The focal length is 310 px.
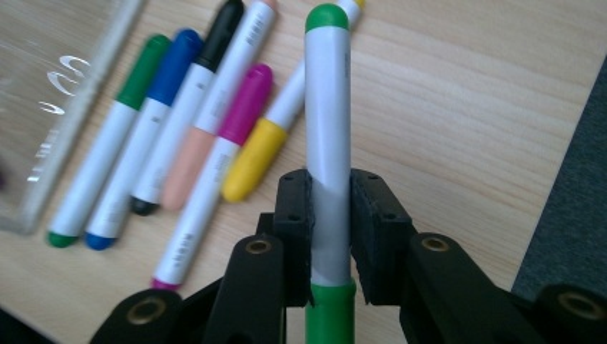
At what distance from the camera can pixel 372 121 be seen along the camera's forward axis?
0.17 metres

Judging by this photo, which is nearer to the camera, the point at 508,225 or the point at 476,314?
the point at 476,314

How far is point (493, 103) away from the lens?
0.552 feet

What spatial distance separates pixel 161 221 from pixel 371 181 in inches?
5.35

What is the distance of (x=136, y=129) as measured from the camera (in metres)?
0.17

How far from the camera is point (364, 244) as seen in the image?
0.08 meters

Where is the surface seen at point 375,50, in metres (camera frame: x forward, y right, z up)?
(0.180, 0.042, 0.070)

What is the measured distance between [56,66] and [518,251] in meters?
0.29

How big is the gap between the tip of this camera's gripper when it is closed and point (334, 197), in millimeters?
15

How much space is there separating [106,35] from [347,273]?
0.682 ft

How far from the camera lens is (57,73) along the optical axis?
201 mm

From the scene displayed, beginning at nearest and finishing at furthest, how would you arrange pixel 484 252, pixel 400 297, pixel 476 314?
pixel 476 314, pixel 400 297, pixel 484 252

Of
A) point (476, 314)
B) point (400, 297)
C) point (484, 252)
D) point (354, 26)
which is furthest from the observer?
point (354, 26)

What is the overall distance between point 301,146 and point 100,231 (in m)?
0.12

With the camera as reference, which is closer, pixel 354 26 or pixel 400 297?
pixel 400 297

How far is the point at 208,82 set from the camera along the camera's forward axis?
0.577 feet

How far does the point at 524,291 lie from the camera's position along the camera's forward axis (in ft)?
2.40

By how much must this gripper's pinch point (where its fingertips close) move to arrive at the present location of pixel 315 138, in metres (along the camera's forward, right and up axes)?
(-0.011, -0.005, 0.017)

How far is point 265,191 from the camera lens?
0.17 m

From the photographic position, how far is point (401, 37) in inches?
7.07

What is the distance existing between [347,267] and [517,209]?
0.12 metres

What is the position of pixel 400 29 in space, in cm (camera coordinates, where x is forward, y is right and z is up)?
(18.0, 5.7, 8.3)

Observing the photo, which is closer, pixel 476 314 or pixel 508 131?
pixel 476 314

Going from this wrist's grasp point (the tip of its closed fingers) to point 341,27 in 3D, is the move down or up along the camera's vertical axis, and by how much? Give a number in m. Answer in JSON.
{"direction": "up", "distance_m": 0.053}

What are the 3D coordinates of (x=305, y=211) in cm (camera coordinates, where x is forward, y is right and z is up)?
(7.9, 0.1, -1.0)

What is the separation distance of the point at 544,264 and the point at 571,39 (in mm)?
768

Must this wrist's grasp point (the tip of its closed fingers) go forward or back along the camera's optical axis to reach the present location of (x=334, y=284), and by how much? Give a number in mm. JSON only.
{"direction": "back", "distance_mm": 18}
